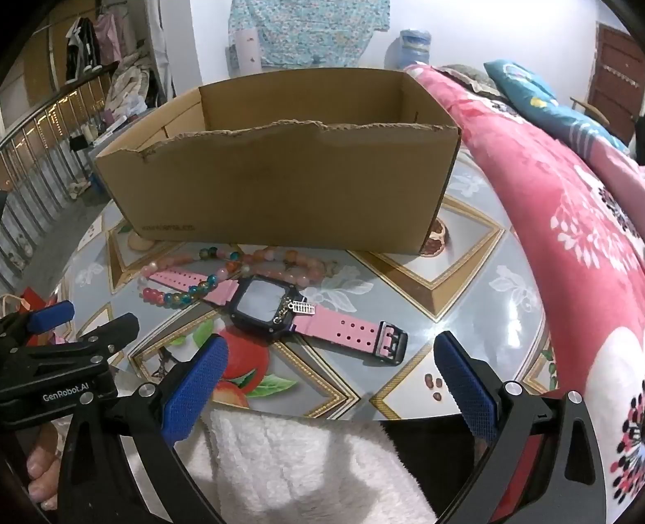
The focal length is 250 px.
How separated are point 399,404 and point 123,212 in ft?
0.952

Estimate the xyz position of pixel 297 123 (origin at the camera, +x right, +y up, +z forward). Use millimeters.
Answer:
(-13, 72, 118)

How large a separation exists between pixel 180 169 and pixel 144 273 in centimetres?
12.4

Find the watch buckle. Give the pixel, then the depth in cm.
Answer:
[391,339], 15.5 cm

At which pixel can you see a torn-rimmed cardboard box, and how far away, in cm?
(283, 181), 15.2 cm

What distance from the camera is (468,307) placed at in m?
0.169

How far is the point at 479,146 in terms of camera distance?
329 mm

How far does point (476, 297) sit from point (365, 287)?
92 mm

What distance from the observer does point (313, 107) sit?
292 mm

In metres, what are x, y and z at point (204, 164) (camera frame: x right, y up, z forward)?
(-0.077, 0.064, 0.144)

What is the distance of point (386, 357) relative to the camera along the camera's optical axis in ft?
0.491

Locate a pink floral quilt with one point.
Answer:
(571, 243)

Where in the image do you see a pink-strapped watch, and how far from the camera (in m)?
(263, 304), 0.165 m

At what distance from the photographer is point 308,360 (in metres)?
0.156

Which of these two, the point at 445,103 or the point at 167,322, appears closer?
the point at 167,322

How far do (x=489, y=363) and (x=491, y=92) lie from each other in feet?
2.556

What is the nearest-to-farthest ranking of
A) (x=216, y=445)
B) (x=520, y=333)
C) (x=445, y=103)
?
(x=216, y=445) → (x=520, y=333) → (x=445, y=103)

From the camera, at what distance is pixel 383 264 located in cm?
19.9

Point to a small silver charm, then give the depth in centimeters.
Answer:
(298, 306), 16.6 centimeters

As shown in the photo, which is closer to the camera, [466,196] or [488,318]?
[488,318]

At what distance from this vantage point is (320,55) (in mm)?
1557

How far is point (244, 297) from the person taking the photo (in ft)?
0.554

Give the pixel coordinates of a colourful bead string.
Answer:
(181,296)
